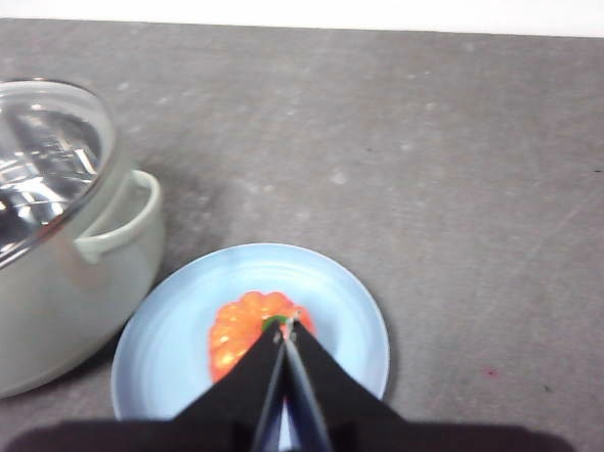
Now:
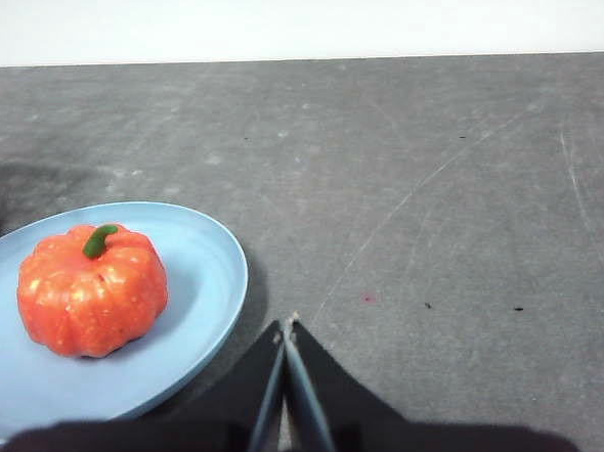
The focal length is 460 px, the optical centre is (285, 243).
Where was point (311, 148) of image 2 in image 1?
[436, 171]
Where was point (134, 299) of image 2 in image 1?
hidden
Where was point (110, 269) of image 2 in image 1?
hidden
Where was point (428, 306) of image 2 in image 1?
[547, 389]
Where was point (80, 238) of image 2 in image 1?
[255, 312]
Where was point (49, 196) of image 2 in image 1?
[195, 211]
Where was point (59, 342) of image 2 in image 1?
hidden
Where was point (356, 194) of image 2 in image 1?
[482, 241]
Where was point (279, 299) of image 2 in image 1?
[410, 361]
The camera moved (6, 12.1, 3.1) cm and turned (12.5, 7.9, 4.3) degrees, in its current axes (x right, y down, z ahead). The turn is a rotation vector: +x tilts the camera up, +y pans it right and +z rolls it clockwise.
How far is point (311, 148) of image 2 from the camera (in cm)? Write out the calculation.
In image 1: (436, 171)
Lens distortion: small
With the camera's turn undone = (436, 171) rotated by (-12.5, -7.9, -4.3) degrees = (365, 264)
Shift in y = 264 − 148 = 116 px
Pixels from centre = 264 − 243 = 21 px
Depth = (focal length × move down − pixels from centre × move ahead) / shift = (460 × 12.1 − 21 × 3.1) / 116 = (5566 − 65.1) / 116 = 5500.9 / 116 = 47.4 cm
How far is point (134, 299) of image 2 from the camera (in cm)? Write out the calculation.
In image 1: hidden, so can't triangulate
Depth ≈ 24.9 cm
